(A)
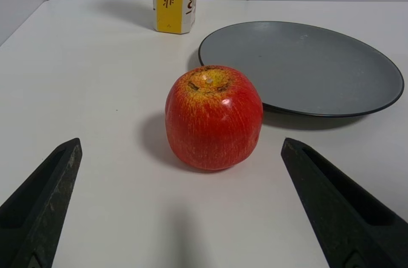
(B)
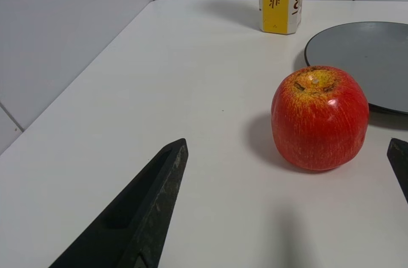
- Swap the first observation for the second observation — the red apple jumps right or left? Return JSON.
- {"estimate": "right"}
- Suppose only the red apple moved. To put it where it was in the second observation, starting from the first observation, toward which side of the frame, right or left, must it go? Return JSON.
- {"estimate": "right"}
